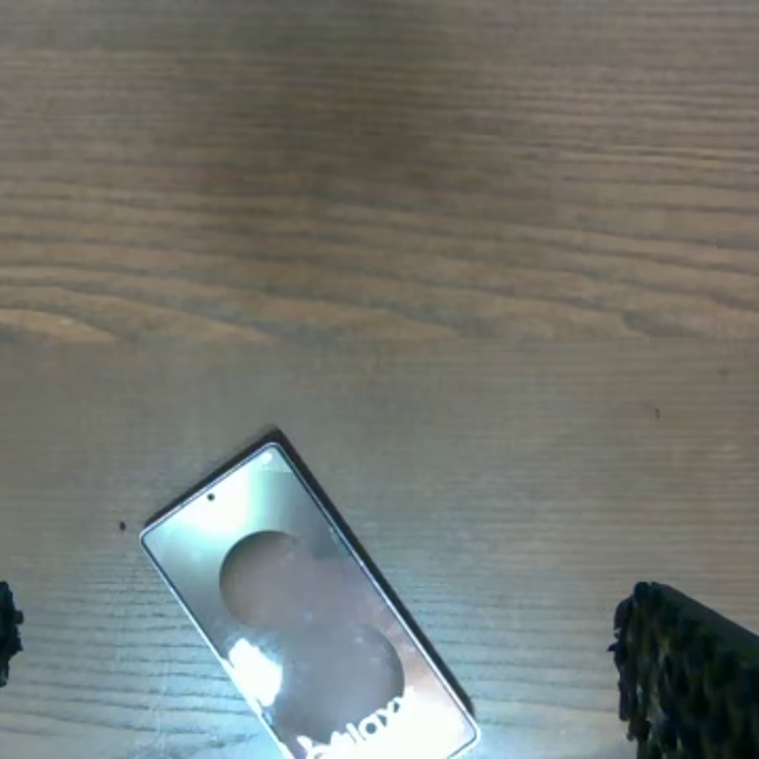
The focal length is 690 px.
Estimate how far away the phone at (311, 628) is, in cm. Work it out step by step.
Physical span: about 7.9 cm
Endpoints: (235, 680), (382, 581)
Apparent span = sqrt((382 - 235)^2 + (680 - 581)^2) = 177 px
Distance from the camera = focal length * physical span / apparent span = 690 * 7.9 / 177 = 30.8 cm
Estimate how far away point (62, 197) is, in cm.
32.2
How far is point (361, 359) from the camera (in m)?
0.320
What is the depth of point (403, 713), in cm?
30.4
